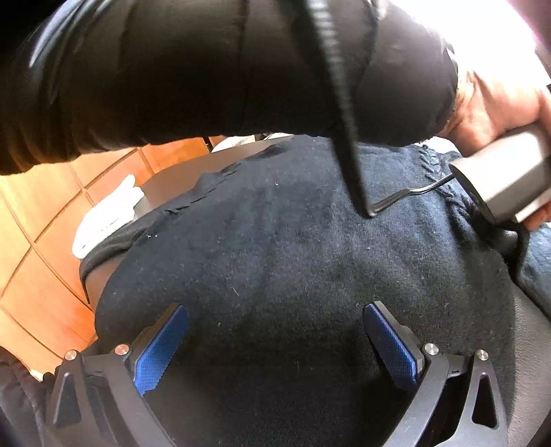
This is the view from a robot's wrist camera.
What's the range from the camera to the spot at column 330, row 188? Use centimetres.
21.4 cm
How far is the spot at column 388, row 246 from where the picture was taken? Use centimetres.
13.8 cm
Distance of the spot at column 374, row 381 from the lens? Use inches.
3.1 in
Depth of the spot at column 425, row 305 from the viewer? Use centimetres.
9.6 cm
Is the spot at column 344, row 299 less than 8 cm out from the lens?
nope
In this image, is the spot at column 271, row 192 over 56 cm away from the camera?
nope
